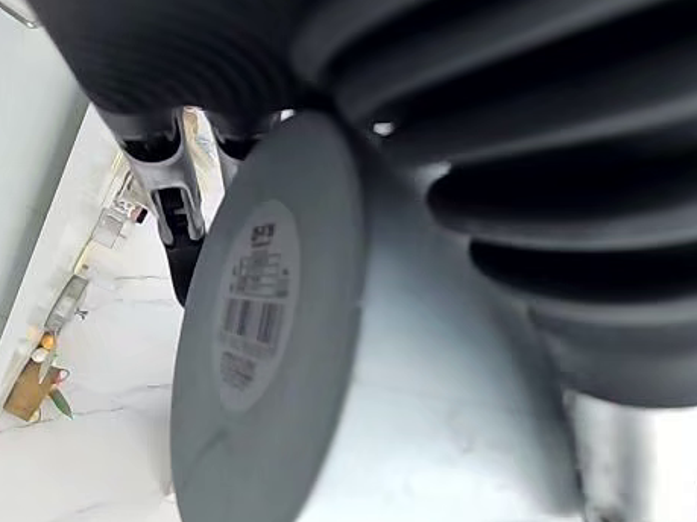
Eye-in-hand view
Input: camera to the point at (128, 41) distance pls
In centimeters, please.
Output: 7.8 cm
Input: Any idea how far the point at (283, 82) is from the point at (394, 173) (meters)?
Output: 0.028 m
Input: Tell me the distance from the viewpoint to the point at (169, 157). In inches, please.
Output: 4.7 in
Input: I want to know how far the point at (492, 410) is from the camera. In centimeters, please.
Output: 8.0 cm
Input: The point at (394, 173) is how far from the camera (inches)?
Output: 3.0 in
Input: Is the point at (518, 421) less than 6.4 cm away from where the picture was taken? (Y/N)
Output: N
